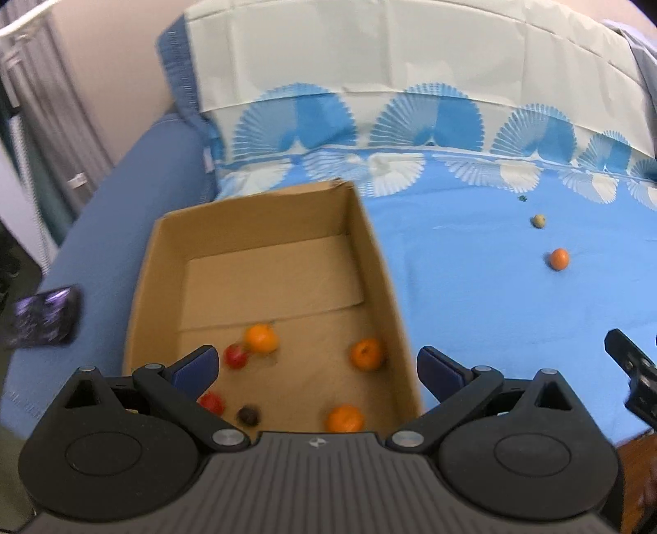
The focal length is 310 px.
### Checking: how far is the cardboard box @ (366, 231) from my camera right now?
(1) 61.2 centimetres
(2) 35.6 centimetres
(2)

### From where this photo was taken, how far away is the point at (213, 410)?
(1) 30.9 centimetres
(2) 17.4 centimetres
(1)

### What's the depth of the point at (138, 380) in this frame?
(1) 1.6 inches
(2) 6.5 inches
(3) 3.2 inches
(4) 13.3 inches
(3)

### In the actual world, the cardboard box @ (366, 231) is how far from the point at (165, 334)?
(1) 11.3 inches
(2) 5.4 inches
(1)

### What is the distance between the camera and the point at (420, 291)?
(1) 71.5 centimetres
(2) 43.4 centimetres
(2)

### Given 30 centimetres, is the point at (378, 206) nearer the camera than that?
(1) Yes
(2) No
(2)

